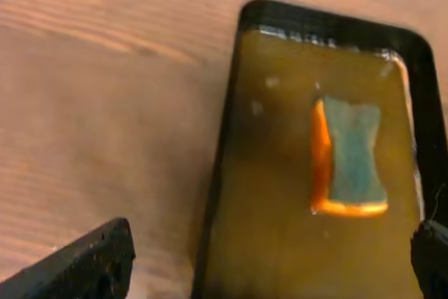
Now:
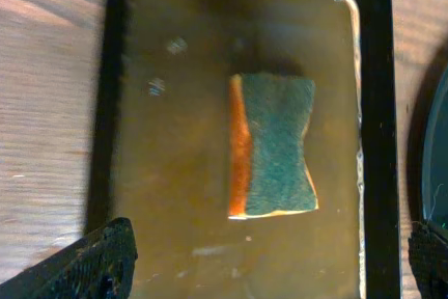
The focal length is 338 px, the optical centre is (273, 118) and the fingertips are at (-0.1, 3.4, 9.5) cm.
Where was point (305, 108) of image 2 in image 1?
[373, 126]
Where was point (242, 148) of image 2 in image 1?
[323, 154]
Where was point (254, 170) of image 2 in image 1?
[335, 167]
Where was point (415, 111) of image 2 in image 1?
out of view
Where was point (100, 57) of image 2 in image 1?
[223, 85]
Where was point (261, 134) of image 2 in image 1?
[340, 141]
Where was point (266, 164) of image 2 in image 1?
[345, 163]
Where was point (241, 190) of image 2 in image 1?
[323, 184]
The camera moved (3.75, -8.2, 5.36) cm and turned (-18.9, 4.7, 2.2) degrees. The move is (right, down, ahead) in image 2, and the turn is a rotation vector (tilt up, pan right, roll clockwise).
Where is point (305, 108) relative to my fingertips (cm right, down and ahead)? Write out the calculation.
Match in image 1: (373, 126)
Lens distortion: small
Without the rotation = (373, 126) rotated by (18.9, -4.7, -2.2) degrees = (345, 9)
Shift in y = 9 - 108 = -99 px
Pixels from centre = 9 - 118 = -109 px
Depth = (focal length · move down - pixels from centre · move ahead) / shift = (338 · (-8.2) - (-109) · 5.36) / (-99) = (-2771.6 - (-584.24)) / (-99) = -2187.36 / (-99) = 22.1 cm
Right of the camera = (x - centre x) · depth / focal length = (305 - 273) · 22.1 / 338 = 2.1 cm
Down from the camera = (y - centre y) · depth / focal length = (108 - 118) · 22.1 / 338 = -0.7 cm
From the fingertips = (right, down, depth) - fingertips = (2.1, -0.7, 22.1) - (-0.1, 3.4, 9.5) = (2.2, -4.1, 12.6) cm
If I closed now, would that point be between the fingertips? no
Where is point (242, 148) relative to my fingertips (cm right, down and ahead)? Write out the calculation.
Match in image 1: (323, 154)
Lens distortion: small
Without the rotation = (323, 154) rotated by (18.9, -4.7, -2.2) degrees = (295, 40)
Shift in y = 40 - 148 = -108 px
Pixels from centre = 40 - 118 = -78 px
Depth = (focal length · move down - pixels from centre · move ahead) / shift = (338 · (-8.2) - (-78) · 5.36) / (-108) = (-2771.6 - (-418.08)) / (-108) = -2353.52 / (-108) = 21.8 cm
Right of the camera = (x - centre x) · depth / focal length = (242 - 273) · 21.8 / 338 = -2.0 cm
Down from the camera = (y - centre y) · depth / focal length = (148 - 118) · 21.8 / 338 = 1.9 cm
From the fingertips = (right, down, depth) - fingertips = (-2.0, 1.9, 21.8) - (-0.1, 3.4, 9.5) = (-1.9, -1.5, 12.3) cm
If I closed now, would that point be between the fingertips? no
